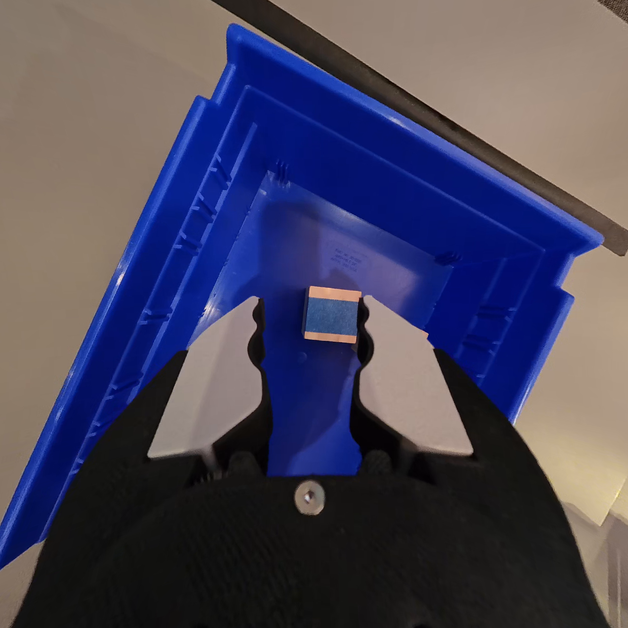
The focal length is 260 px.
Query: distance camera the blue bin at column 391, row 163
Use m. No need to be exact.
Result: 0.15 m.
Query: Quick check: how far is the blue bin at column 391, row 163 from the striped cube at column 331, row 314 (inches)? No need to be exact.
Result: 4 in.
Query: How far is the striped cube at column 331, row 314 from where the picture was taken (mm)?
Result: 191 mm.
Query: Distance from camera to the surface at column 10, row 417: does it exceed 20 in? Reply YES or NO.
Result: NO.
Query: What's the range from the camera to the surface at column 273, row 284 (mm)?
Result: 225 mm.
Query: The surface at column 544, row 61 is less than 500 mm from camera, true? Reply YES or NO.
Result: YES.
